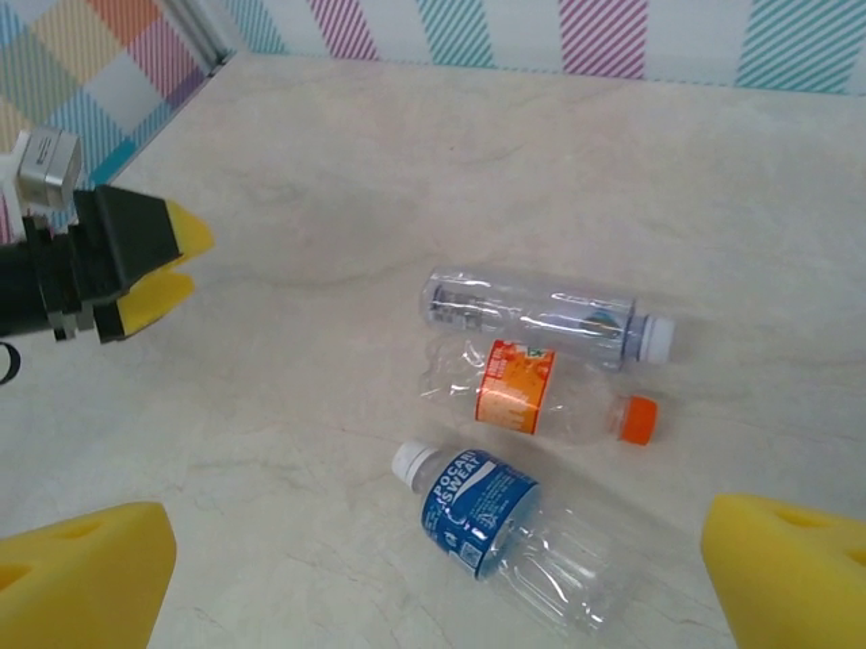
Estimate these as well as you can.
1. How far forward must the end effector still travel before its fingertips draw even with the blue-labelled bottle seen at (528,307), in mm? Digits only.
301
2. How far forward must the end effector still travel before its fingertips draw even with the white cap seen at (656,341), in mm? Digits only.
238
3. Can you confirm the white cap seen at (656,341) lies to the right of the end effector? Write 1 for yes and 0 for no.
1
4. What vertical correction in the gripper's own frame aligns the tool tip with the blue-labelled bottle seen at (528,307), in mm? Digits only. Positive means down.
93
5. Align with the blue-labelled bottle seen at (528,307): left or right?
right
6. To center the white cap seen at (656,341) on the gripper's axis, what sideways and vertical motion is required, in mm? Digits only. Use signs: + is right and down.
147, 89
